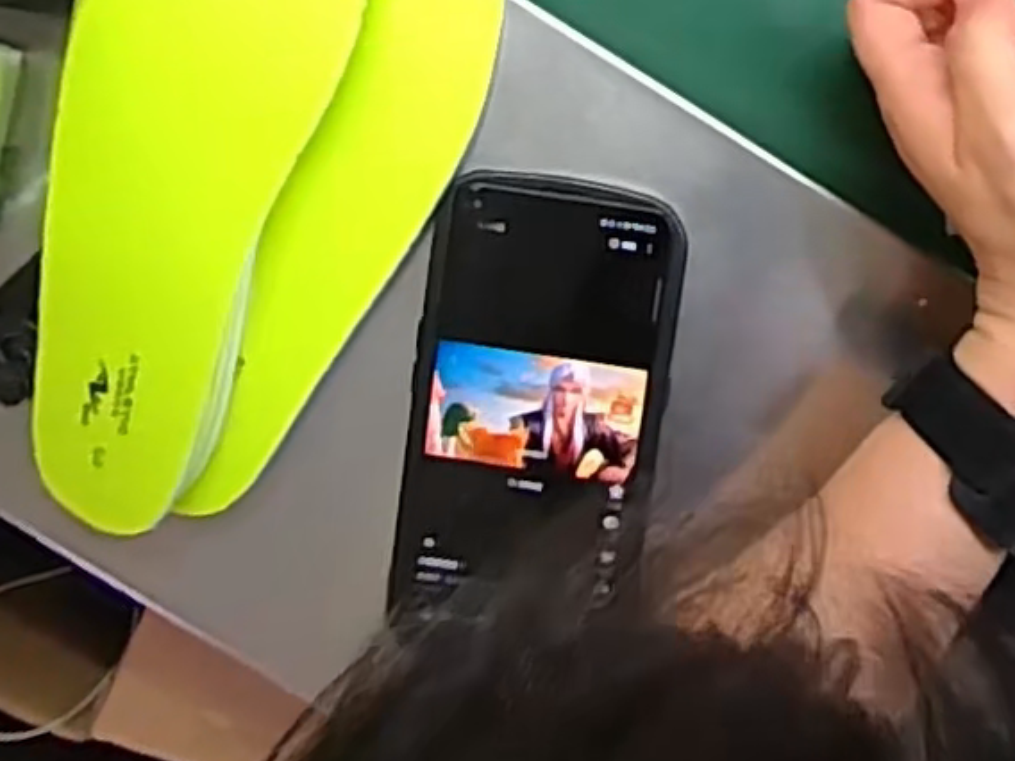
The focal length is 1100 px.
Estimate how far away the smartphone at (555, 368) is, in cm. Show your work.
Opposite edges: (503, 172), (441, 603)
Physical span across the line of sight ≈ 14.0 cm
Apparent span = √((503 − 441)² + (603 − 172)²) = 435 px
Depth = focal length × physical span ÷ apparent span = 1100 × 14.0 ÷ 435 = 35.4 cm
